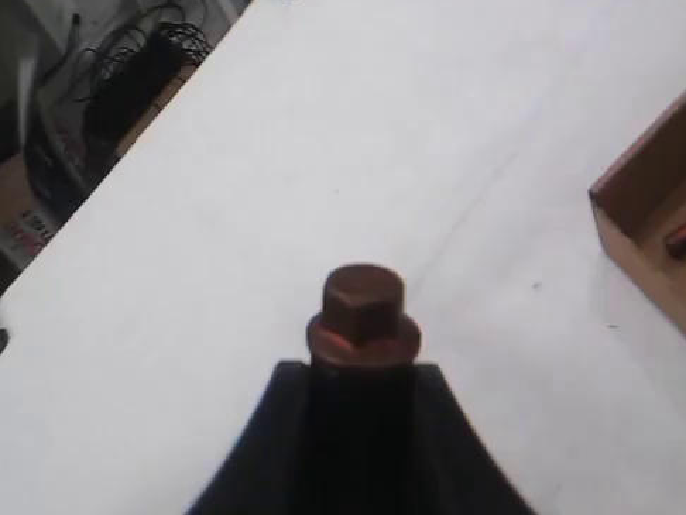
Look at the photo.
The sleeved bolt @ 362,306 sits 100 mm from the camera.
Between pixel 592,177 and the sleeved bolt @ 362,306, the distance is 329 mm.
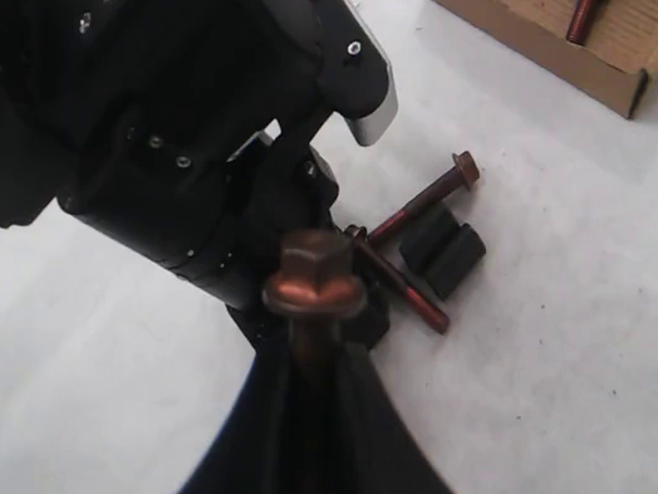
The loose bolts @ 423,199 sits 337 mm from the camera.
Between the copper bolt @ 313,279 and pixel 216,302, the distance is 272 mm.
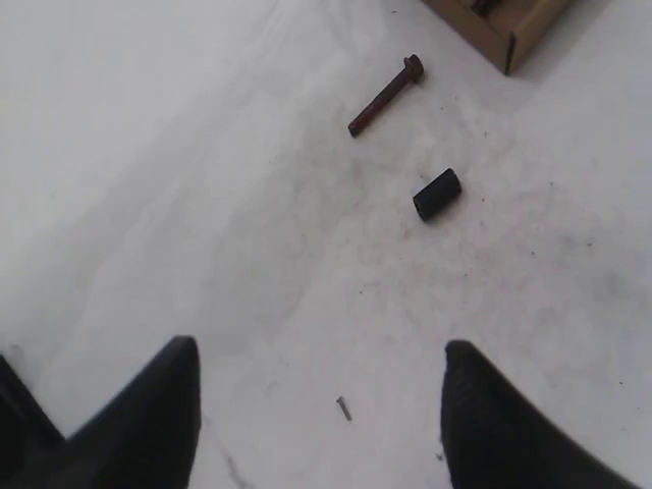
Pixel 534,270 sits 305 mm from the camera.
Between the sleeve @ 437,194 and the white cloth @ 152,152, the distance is 222 mm.
